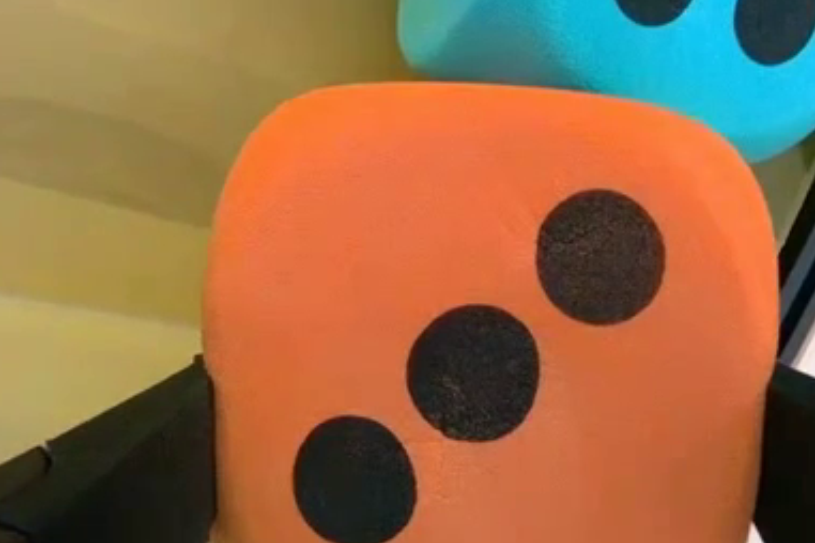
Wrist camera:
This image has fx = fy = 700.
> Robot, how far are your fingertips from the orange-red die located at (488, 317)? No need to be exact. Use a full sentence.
The gap from the gripper tips to the orange-red die located at (488, 317) is around 2cm.
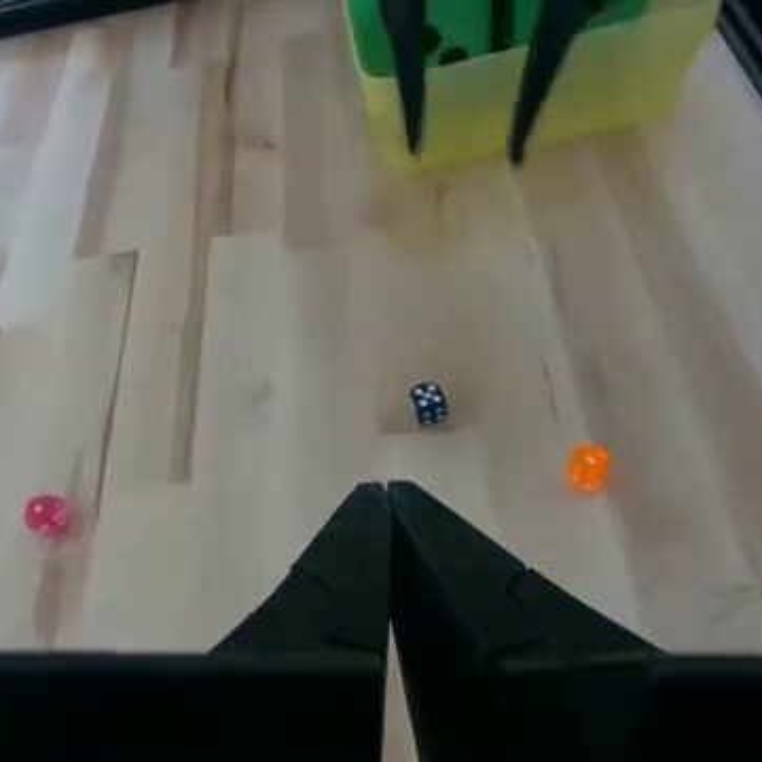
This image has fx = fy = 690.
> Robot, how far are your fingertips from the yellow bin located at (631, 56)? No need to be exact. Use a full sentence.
The gap from the gripper tips to the yellow bin located at (631, 56) is around 34cm.
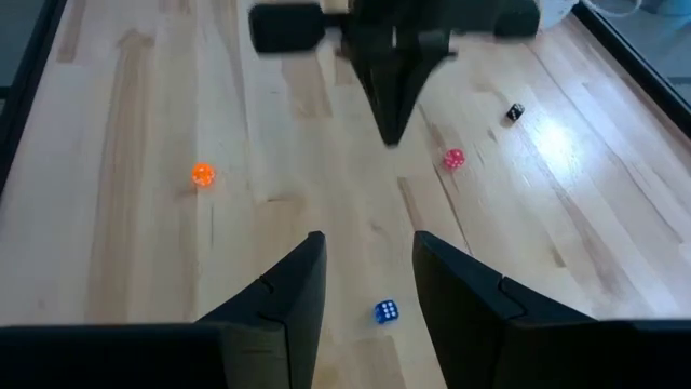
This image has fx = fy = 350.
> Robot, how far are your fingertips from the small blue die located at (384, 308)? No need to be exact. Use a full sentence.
The gap from the gripper tips to the small blue die located at (384, 308) is around 16cm.
